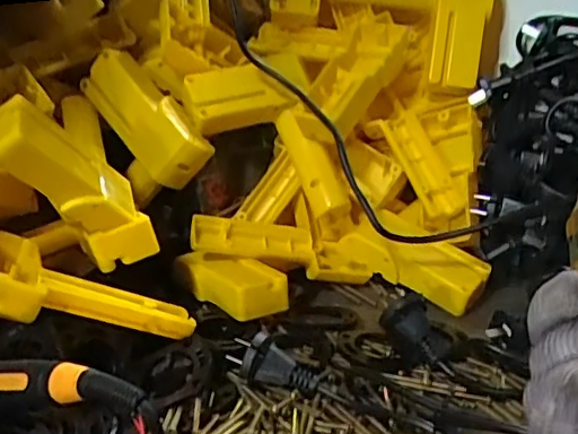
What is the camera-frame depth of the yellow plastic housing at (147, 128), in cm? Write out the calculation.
Edge pixels: (96, 57), (193, 176)
Physical size across the view ≈ 12.1 cm
Apparent size = √((193 − 96)² + (176 − 57)²) = 154 px
Focal length ≈ 640 px
Depth = focal length × physical size / apparent size = 640 × 12.1 / 154 = 50.3 cm
